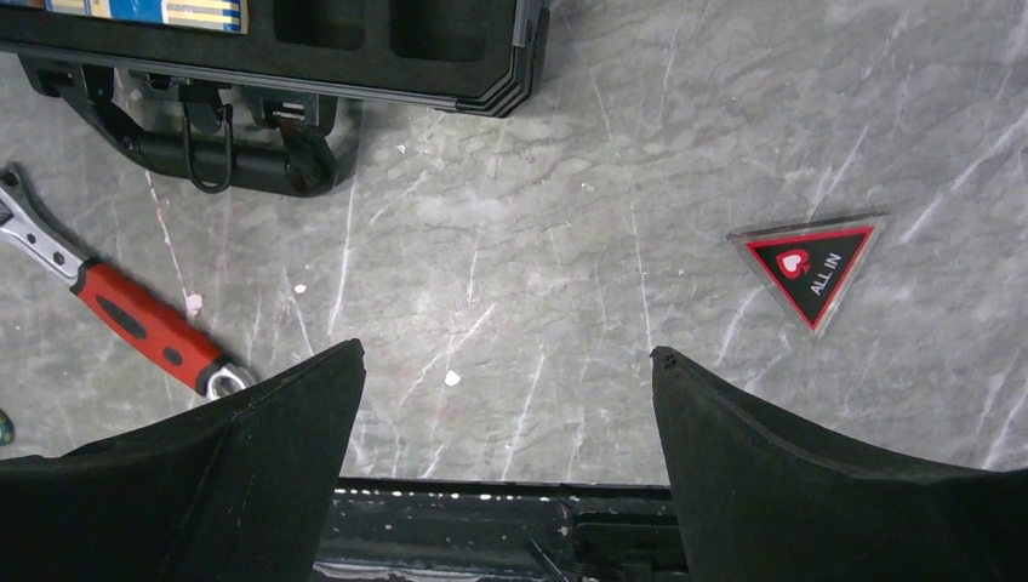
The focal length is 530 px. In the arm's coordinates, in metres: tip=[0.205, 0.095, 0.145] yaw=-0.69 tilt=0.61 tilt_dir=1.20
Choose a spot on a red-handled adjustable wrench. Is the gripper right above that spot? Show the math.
Red-handled adjustable wrench: at (144, 320)
Spot straight below the gripper: (570, 250)
Offset right in the picture ≈ -0.264 m
Offset up in the picture ≈ -0.052 m
Picture right, in the arm's axes = (cos(yaw), sin(yaw)) = (cos(-0.69), sin(-0.69)) = (0.771, -0.637)
Picture up, in the arm's axes = (-sin(yaw), cos(yaw)) = (0.637, 0.771)
Move = offset right × picture right + offset up × picture up = -0.264 × (0.771, -0.637) + (-0.052) × (0.637, 0.771) = (-0.237, 0.128) m
Target = tip + move = (0.205, 0.095) + (-0.237, 0.128) = (-0.032, 0.223) m
Distance to move = √((-0.237)² + 0.128²) = 0.269 m
Lined up (within 0.02 m)? 0.269 ≥ 0.02, so no
